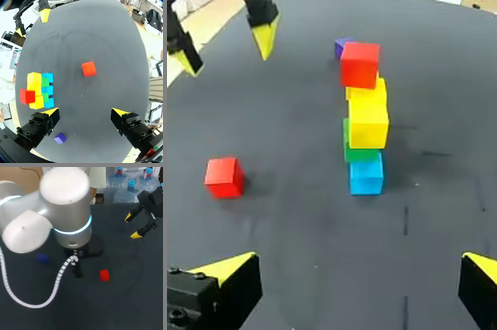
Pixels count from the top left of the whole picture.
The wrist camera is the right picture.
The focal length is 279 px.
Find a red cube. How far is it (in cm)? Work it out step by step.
Location: (358, 63)
Edges: (341, 64), (379, 66)
Apparent size = √((379 − 341)² + (66 − 64)²) = 38 px
True size ≈ 3.1 cm
Distance from the camera = focal length × true size / apparent size = 279 × 3.1 / 38 = 22.8 cm
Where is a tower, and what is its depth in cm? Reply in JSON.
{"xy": [366, 125], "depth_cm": 21.4}
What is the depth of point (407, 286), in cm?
22.0
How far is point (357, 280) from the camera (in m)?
0.220
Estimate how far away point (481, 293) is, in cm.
8.1
